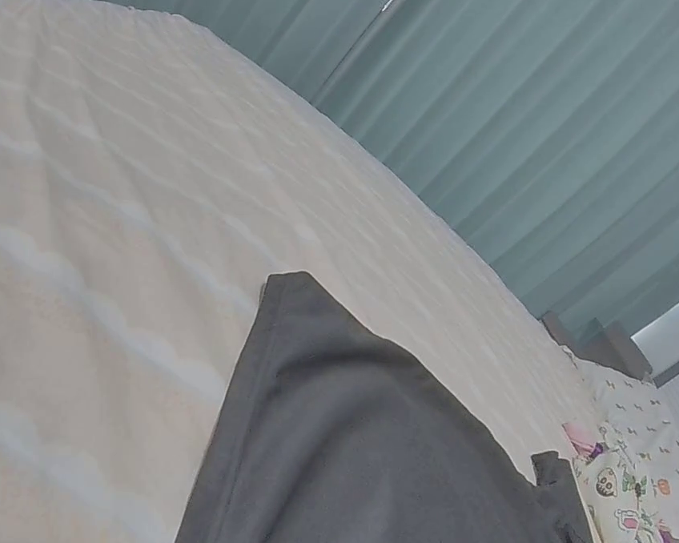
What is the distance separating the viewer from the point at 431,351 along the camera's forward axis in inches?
17.35

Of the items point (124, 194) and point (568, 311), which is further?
point (568, 311)

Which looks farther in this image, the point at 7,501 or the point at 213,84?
the point at 213,84

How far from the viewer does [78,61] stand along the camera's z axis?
0.375 meters

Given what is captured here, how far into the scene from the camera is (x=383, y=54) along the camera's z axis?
144.0cm

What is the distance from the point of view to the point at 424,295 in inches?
22.09

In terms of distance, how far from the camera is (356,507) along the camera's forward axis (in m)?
0.191

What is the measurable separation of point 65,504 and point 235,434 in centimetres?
8.5

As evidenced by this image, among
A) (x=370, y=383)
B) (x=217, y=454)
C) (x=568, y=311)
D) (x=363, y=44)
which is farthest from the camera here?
(x=568, y=311)

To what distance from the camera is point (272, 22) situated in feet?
4.603

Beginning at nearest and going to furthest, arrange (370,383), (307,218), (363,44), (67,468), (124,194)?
(67,468) → (124,194) → (370,383) → (307,218) → (363,44)

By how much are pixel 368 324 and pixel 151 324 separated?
0.695 feet

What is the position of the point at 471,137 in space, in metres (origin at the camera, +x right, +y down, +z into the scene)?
(0.477, -0.483, 1.545)

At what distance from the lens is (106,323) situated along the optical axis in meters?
0.166

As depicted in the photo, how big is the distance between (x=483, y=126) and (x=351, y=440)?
1.524 metres

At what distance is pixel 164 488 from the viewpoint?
132mm

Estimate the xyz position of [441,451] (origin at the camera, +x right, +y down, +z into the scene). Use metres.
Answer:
(0.081, 0.128, 0.297)

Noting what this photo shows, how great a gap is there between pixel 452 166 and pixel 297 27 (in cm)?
71.7

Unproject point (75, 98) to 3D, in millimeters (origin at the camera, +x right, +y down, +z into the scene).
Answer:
(-209, -161, 307)

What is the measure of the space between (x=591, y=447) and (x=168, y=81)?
0.896 meters

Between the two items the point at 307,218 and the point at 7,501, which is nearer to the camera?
the point at 7,501

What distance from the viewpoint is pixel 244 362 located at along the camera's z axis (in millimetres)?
212

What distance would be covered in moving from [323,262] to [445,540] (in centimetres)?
24.4
